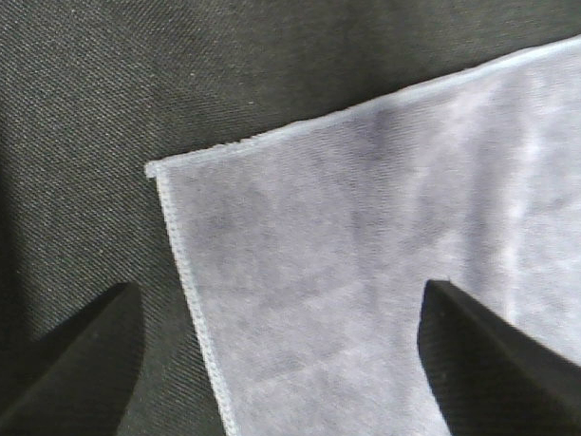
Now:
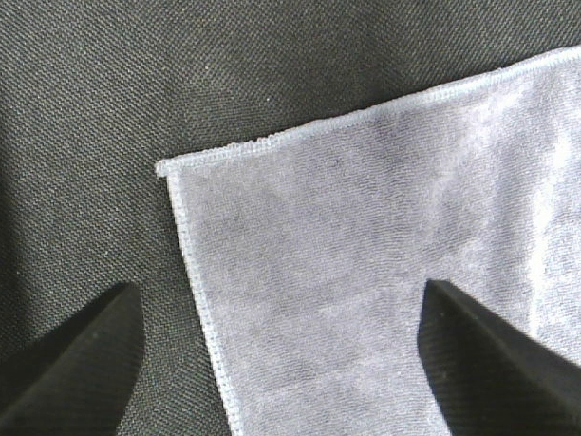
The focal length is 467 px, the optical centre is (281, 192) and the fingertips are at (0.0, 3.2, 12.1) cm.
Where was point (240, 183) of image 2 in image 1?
[226, 183]
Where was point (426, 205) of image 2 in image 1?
[404, 200]
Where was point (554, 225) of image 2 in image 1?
[526, 216]
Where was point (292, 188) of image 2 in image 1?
[276, 186]
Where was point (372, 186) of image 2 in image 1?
[352, 183]
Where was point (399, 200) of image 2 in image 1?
[378, 196]
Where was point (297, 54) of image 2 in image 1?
[278, 60]
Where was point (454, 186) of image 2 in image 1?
[430, 181]
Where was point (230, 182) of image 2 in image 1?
[216, 182]
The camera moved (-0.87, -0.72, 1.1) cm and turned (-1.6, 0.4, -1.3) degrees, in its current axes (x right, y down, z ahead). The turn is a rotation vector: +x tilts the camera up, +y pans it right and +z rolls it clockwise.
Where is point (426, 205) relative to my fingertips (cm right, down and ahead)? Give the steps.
In image 1: (404, 200)
Lens distortion: small
Corrected for the turn = (404, 200) rotated by (1.6, -0.4, 1.3) degrees = (400, 190)
Parallax in x = 400 - 426 = -26 px
Pixels from centre = 400 - 281 = 119 px
Depth = (focal length · move right - pixels from centre · move ahead) / parallax = (467 · (-0.87) - 119 · 1.1) / (-26) = (-406.29 - 130.9) / (-26) = -537.19 / (-26) = 20.7 cm
Right of the camera = (x - centre x) · depth / focal length = (426 - 281) · 20.7 / 467 = 6.4 cm
Down from the camera = (y - centre y) · depth / focal length = (205 - 192) · 20.7 / 467 = 0.6 cm
Offset = (right, down, depth) - fingertips = (6.4, 0.6, 20.7) - (0.0, 3.2, 12.1) = (6.4, -2.6, 8.6) cm
Between the fingers? no
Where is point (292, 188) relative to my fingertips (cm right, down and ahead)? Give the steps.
In image 1: (276, 186)
Lens distortion: small
Corrected for the turn = (276, 186) rotated by (1.6, -0.4, 1.3) degrees = (273, 173)
Parallax in x = 273 - 292 = -19 px
Pixels from centre = 273 - 281 = -8 px
Depth = (focal length · move right - pixels from centre · move ahead) / parallax = (467 · (-0.87) - (-8) · 1.1) / (-19) = (-406.29 - (-8.8)) / (-19) = -397.49 / (-19) = 20.9 cm
Right of the camera = (x - centre x) · depth / focal length = (292 - 281) · 20.9 / 467 = 0.5 cm
Down from the camera = (y - centre y) · depth / focal length = (188 - 192) · 20.9 / 467 = -0.2 cm
Offset = (right, down, depth) - fingertips = (0.5, -0.2, 20.9) - (0.0, 3.2, 12.1) = (0.5, -3.4, 8.8) cm
Between the fingers? no
